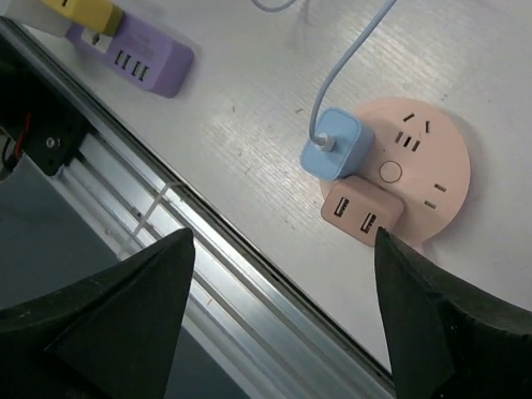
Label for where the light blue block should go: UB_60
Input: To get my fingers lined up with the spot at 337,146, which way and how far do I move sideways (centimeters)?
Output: right 2.8 centimeters
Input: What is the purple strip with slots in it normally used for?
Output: Plugging in electrical devices
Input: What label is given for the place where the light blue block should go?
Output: UB_60
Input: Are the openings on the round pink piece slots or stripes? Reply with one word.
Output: Slots
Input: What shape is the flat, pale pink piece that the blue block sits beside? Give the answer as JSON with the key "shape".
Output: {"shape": "round"}
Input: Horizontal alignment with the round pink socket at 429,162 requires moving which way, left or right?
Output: right
